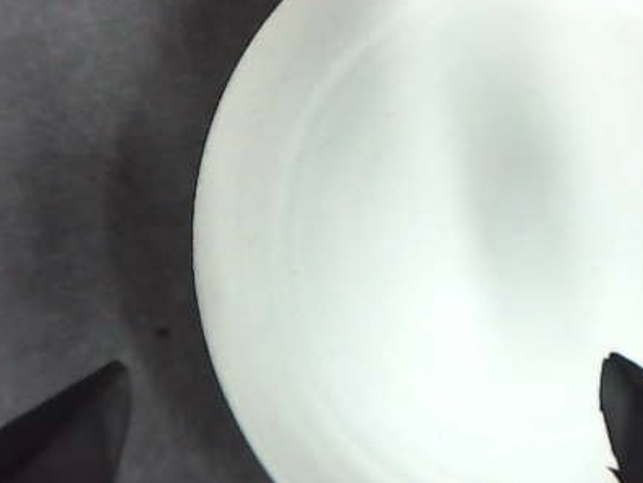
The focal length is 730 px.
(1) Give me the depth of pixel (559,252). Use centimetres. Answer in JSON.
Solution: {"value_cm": 22.0}
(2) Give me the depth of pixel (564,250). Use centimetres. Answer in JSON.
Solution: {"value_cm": 22.0}
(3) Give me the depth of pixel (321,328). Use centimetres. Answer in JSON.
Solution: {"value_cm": 21.6}
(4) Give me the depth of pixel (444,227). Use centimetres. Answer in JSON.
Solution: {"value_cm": 22.2}
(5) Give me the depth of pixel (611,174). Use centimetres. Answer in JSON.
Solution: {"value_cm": 22.2}
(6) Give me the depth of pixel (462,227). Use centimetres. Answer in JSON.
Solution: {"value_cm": 22.2}
